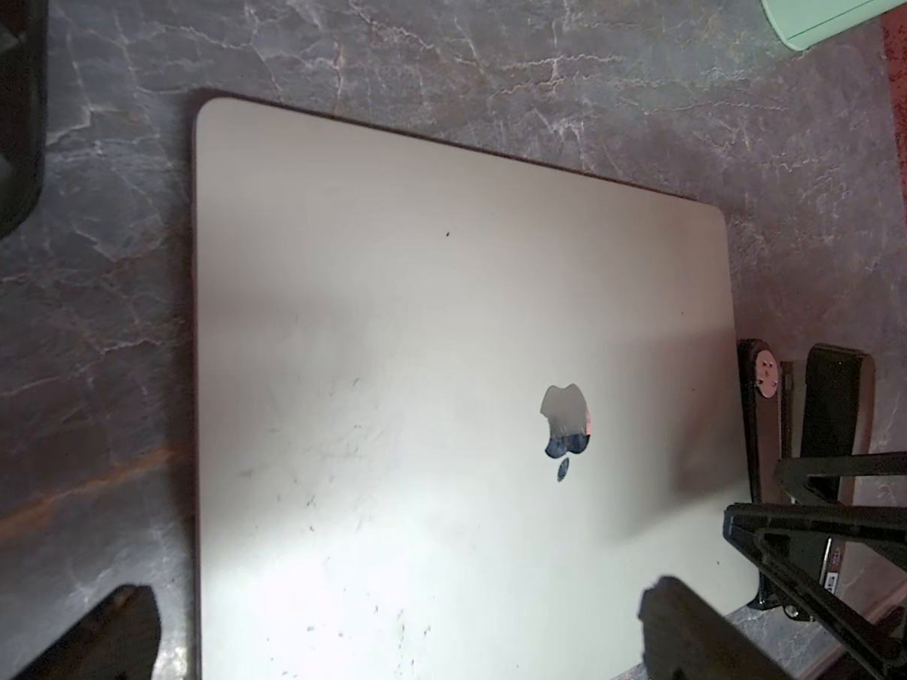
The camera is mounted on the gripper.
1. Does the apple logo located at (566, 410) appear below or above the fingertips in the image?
In the image, the apple logo located at (566, 410) is above the fingertips.
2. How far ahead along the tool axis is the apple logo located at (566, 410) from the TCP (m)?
It's 0.124 meters.
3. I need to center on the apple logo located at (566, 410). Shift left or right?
It's right for the apple logo located at (566, 410).
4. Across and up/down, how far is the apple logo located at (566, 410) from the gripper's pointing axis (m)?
It's 0.076 meters right and 0.050 meters down.
